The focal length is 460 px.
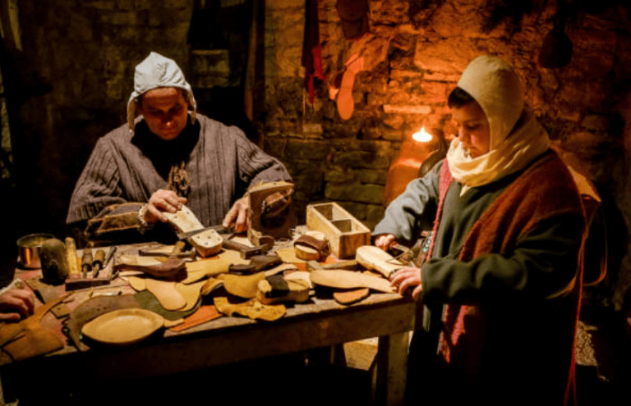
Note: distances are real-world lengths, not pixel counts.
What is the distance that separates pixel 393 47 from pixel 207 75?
236 centimetres

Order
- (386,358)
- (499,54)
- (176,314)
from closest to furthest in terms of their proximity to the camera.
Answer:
(176,314)
(386,358)
(499,54)

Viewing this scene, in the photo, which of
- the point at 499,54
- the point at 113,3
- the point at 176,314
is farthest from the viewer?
the point at 113,3

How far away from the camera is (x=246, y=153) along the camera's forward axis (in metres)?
3.22

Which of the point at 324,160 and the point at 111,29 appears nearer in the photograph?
the point at 324,160

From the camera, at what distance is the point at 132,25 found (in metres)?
5.99

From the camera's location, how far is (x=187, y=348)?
1738mm

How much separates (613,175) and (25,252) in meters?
4.44

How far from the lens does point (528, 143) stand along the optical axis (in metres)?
1.87

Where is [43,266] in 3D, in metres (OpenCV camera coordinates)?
(-1.22, 0.29, 2.07)

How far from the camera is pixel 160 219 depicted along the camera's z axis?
2451 mm

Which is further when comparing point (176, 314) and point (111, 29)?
point (111, 29)

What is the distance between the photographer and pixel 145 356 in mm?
1682

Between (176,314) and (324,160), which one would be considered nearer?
(176,314)

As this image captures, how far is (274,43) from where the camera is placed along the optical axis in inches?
179

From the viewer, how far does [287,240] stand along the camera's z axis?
259 centimetres

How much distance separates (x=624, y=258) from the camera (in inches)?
152

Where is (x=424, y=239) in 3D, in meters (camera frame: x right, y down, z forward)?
(0.57, 0.20, 2.43)

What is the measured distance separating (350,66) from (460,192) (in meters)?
2.39

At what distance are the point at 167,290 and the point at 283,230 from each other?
0.81 m

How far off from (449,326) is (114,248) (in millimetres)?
1735

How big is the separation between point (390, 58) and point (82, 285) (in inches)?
129

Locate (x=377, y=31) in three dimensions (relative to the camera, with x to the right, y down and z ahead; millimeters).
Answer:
(562, -1555, 4168)
